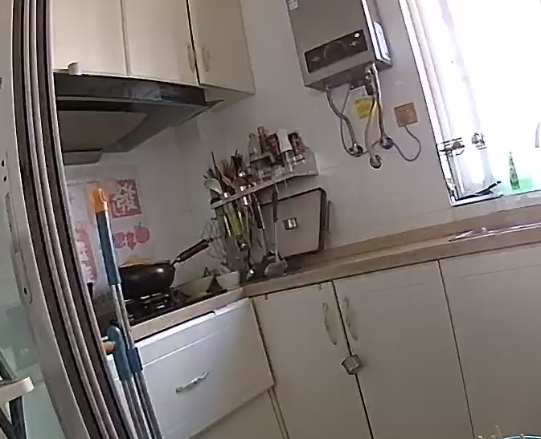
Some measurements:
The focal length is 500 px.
- Which is further off, the point at (434, 387) or the point at (496, 181)?
- the point at (496, 181)
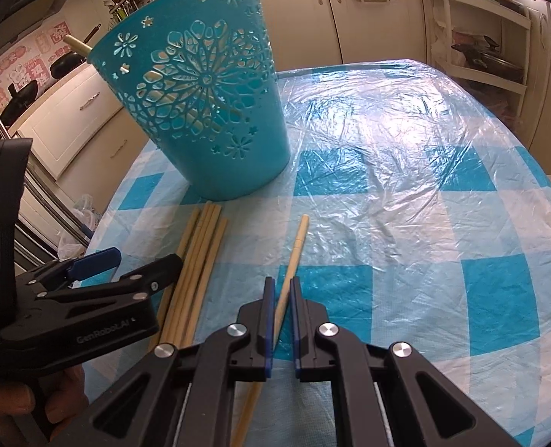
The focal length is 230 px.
- Which is further off, the point at (132, 135) or the point at (269, 317)?
- the point at (132, 135)
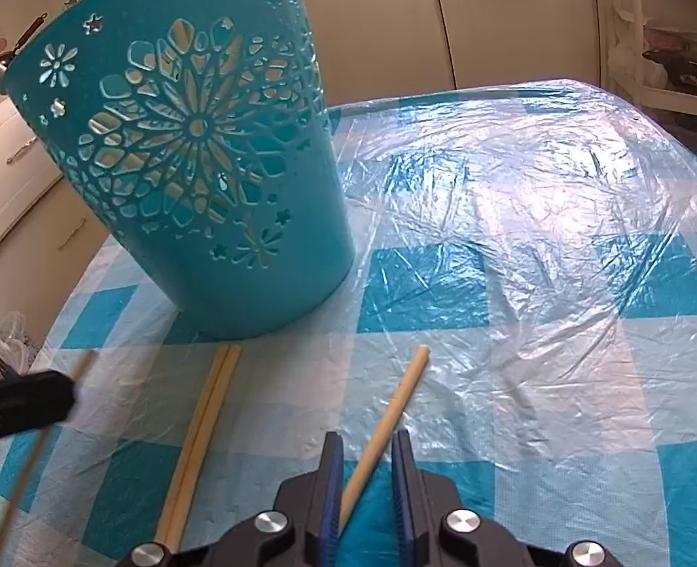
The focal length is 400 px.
- Which is further off, the point at (505, 114) or the point at (561, 304)?
- the point at (505, 114)
